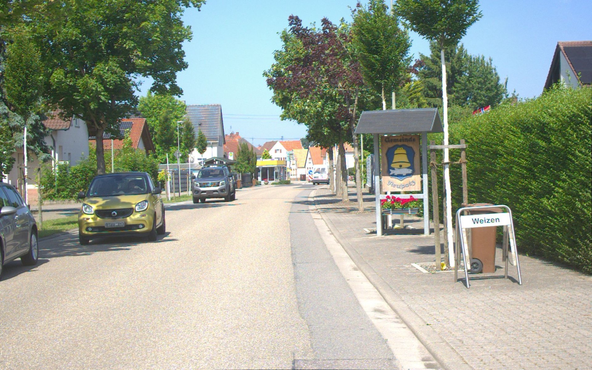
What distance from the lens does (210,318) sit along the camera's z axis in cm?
1082

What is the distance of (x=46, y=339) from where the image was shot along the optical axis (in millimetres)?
9587

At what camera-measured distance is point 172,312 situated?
11426mm

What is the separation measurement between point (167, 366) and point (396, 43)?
17.6 metres

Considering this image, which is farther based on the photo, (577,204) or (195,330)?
(577,204)

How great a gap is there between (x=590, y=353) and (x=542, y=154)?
801 cm

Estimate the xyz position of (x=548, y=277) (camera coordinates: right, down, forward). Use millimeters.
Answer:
(3278, 1235, 13628)

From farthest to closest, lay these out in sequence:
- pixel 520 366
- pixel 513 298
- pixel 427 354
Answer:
pixel 513 298 > pixel 427 354 > pixel 520 366

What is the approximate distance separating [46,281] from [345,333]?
6.44 metres

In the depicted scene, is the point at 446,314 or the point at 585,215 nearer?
the point at 446,314

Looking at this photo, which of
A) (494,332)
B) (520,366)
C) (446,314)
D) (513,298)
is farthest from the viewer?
(513,298)

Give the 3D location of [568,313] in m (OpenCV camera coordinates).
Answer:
(2.75, 1.32, 10.57)

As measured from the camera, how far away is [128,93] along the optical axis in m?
40.5

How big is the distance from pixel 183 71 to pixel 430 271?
93.6 feet

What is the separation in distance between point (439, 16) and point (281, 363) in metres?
7.99

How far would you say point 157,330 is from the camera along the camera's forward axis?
10.0 meters

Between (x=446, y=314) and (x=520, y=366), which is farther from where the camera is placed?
(x=446, y=314)

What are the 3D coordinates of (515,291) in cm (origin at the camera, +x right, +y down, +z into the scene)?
(261, 129, 1243)

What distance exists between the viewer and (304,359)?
8.54 m

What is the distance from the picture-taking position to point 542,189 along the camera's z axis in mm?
15897

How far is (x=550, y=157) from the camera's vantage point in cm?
1531

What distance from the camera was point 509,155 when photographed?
18.3m

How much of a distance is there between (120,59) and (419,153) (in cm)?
2056
